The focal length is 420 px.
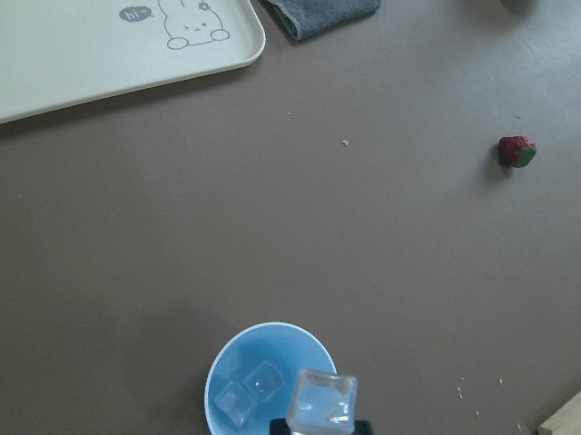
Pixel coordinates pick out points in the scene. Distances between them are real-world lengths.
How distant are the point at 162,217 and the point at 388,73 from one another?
273 mm

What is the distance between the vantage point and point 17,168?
12.08 inches

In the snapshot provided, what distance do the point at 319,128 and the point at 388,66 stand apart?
11.7 centimetres

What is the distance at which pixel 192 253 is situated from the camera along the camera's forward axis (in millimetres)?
323

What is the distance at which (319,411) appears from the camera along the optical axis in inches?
6.87

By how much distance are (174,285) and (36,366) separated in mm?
100

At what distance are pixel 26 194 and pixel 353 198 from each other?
0.258 metres

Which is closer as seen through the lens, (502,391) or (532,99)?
(502,391)

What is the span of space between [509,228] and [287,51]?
280mm

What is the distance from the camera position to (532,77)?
49.9cm

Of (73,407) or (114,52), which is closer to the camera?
(73,407)

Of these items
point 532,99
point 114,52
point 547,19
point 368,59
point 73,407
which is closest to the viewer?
point 73,407

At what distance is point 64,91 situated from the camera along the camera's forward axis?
1.084ft

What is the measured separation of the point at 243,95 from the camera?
0.379 m

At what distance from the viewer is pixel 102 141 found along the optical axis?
330mm

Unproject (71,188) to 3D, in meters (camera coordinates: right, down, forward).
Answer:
(-0.163, -0.024, 0.313)

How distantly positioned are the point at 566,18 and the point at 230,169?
0.517 meters

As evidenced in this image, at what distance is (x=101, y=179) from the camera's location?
0.321 metres

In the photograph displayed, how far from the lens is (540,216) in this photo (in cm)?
43.5

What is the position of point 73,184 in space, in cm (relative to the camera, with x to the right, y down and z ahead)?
(-16.2, -2.7, 31.4)

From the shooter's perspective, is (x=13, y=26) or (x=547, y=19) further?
(x=547, y=19)

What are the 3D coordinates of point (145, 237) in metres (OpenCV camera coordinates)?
(-0.109, 0.013, 0.317)

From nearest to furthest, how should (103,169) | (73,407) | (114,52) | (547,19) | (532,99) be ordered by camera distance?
1. (73,407)
2. (103,169)
3. (114,52)
4. (532,99)
5. (547,19)
